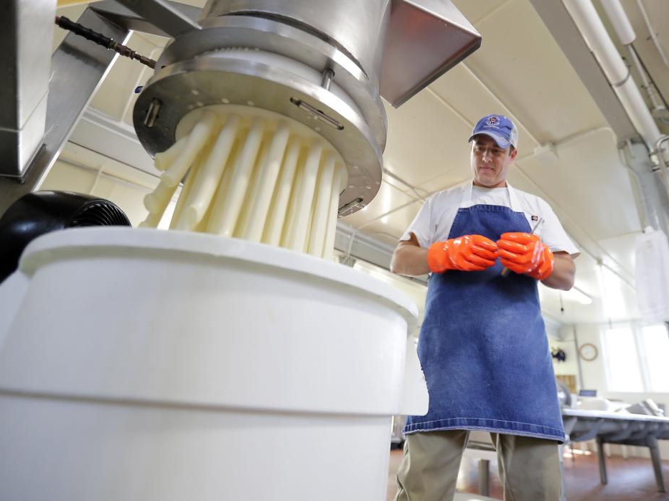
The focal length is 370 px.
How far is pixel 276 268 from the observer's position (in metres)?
0.24

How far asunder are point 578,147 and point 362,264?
2206 millimetres

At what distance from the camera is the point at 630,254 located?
3.72 metres

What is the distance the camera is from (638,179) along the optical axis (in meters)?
1.94

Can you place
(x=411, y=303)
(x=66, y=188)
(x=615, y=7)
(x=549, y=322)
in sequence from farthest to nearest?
1. (x=549, y=322)
2. (x=66, y=188)
3. (x=615, y=7)
4. (x=411, y=303)

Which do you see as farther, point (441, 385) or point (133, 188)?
point (133, 188)

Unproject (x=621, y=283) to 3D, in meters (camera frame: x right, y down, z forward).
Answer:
(3.57, 0.41, 4.55)

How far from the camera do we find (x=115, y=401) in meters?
0.21

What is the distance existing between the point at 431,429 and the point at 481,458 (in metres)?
1.08

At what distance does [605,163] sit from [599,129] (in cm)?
40

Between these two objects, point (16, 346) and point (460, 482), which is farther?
point (460, 482)

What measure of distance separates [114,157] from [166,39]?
0.79 metres

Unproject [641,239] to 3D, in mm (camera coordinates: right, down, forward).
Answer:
(1424, -50, 1700)

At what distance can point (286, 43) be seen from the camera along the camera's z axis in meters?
0.36

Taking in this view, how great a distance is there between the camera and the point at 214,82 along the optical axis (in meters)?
0.35

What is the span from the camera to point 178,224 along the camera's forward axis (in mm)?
355

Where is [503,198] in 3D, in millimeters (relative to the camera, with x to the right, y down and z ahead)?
(416, -129, 903)

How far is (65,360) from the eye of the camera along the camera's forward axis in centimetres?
22

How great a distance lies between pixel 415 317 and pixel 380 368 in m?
0.08

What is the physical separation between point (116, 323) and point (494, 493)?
8.45 feet

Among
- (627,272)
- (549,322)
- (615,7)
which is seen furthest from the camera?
(549,322)

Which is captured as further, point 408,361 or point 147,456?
point 408,361

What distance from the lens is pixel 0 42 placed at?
0.26m
